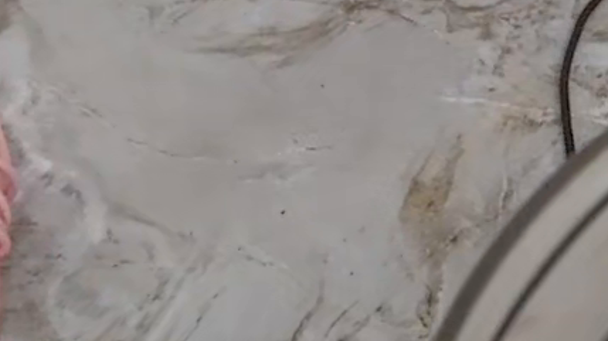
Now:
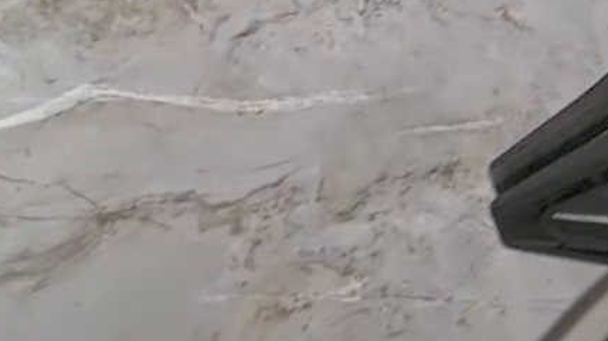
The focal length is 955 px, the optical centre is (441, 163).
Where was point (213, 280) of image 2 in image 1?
[459, 82]
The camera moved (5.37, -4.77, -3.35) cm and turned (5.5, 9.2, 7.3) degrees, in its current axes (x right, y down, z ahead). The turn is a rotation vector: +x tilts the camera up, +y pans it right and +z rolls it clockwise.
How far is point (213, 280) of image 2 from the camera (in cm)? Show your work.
In image 1: (459, 82)
Lens distortion: small, but non-square pixels can throw off triangulation
Estimated depth ~ 52.4 cm
